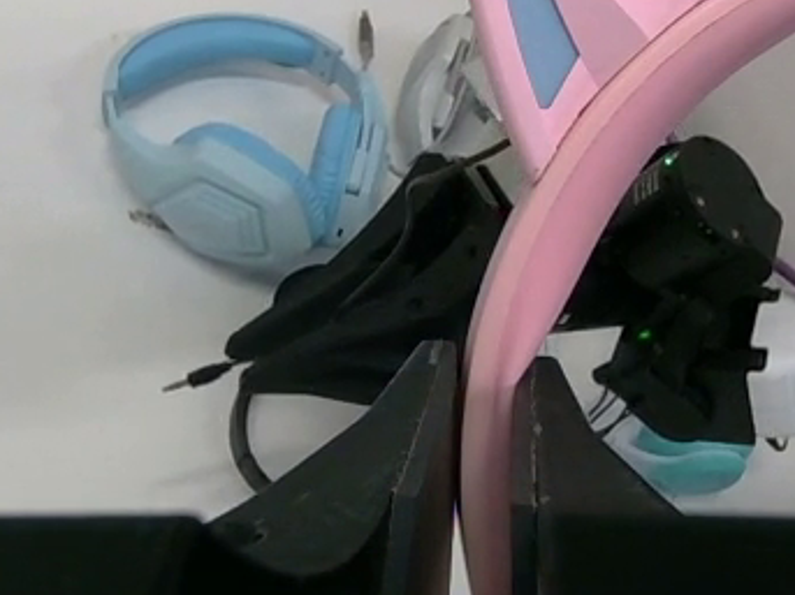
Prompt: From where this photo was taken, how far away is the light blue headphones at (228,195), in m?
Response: 0.57 meters

